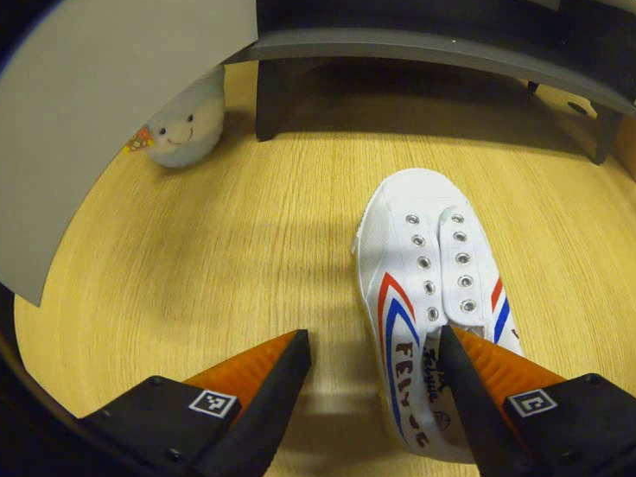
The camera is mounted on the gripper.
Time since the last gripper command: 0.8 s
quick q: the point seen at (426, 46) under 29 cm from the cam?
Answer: yes
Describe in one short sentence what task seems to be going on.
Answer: The gripper seems to be about to pick up a white shoe.
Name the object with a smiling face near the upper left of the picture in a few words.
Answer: A small grey plush toy
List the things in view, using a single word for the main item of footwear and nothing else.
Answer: Shoe
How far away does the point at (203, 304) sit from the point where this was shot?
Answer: 20.7 cm
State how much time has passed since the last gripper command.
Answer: 0.8 seconds
